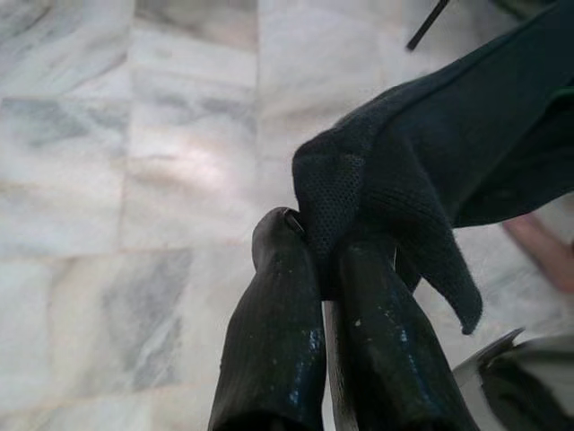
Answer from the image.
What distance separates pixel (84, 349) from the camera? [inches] Maybe 23.7 in.
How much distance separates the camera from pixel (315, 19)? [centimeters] Around 91.8 cm.
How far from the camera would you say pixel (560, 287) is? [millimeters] That's 777 mm.
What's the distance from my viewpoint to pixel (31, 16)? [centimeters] Roughly 82.8 cm.
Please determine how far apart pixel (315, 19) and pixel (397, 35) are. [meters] 0.222 m or so.
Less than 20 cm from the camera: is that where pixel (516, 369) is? no
